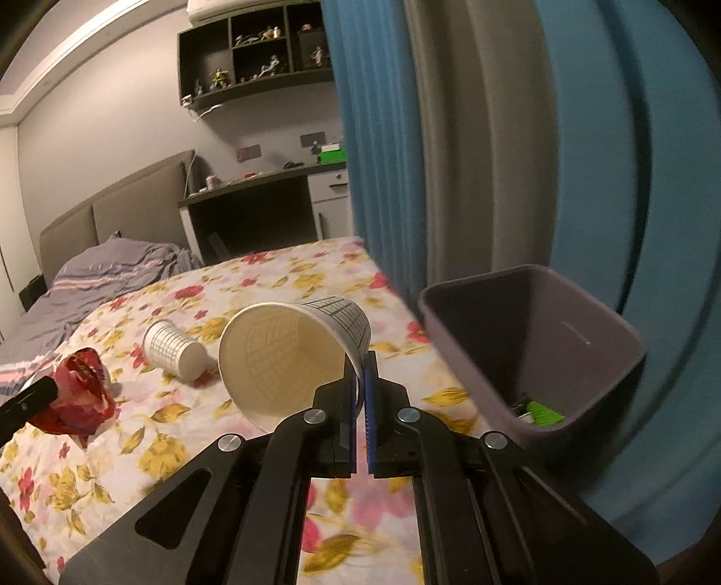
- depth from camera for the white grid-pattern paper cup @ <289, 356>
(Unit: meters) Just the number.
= 0.155
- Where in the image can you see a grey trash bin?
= <586, 360>
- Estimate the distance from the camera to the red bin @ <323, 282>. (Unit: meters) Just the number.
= No red bin visible.
